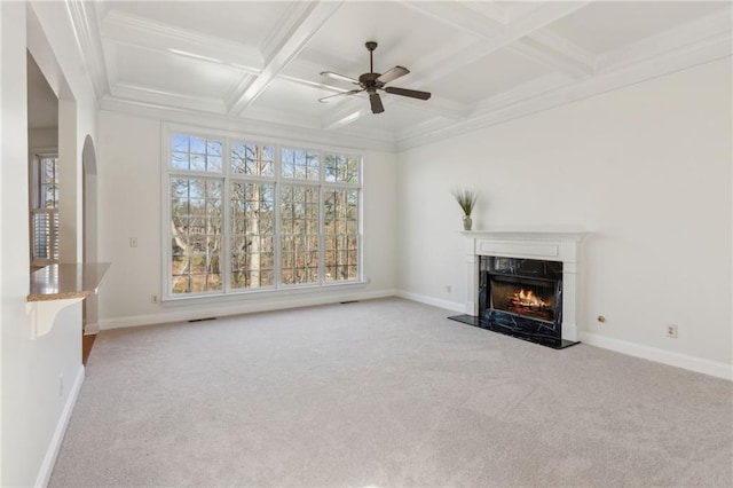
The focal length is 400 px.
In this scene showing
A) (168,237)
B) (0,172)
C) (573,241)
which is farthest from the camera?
(168,237)

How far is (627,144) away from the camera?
156 inches

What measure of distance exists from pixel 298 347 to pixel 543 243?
9.90 ft

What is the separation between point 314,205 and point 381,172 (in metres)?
1.41

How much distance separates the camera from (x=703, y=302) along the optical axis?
3.47 metres

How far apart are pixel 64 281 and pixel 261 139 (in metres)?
4.28

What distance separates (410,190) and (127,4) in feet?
15.4

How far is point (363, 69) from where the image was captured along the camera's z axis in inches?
165

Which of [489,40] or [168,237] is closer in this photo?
[489,40]

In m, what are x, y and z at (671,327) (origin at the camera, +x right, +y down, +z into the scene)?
(2.82, 0.77, 3.66)

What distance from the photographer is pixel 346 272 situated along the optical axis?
270 inches

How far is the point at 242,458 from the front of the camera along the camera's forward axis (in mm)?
2168

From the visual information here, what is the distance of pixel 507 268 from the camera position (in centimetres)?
511

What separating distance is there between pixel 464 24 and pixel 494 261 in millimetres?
3072

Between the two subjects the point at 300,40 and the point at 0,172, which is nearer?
the point at 0,172

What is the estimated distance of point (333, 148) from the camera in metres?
6.58

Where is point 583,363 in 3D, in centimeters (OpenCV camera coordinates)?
(200, 110, 365)

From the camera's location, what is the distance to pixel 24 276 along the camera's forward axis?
5.55ft

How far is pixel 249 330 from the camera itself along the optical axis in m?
4.82

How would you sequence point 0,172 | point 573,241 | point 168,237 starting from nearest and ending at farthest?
point 0,172 → point 573,241 → point 168,237

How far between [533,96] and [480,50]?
1401 mm

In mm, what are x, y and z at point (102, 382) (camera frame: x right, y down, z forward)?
(-2128, 1112, 3197)

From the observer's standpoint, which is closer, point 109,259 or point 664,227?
point 664,227
